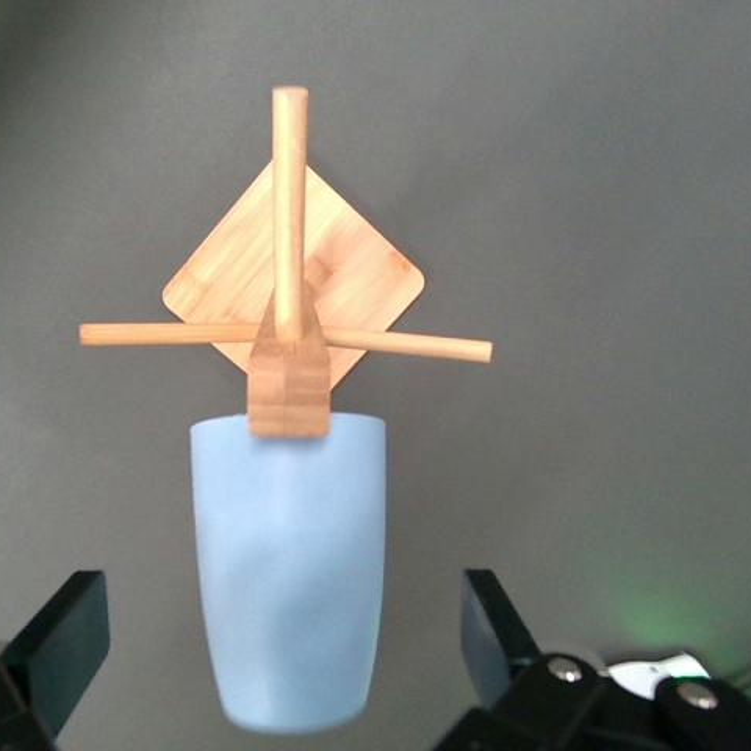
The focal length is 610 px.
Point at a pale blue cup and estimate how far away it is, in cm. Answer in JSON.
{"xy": [288, 509], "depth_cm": 20.4}
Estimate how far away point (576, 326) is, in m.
0.533
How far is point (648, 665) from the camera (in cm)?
59.9
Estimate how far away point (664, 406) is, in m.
0.552
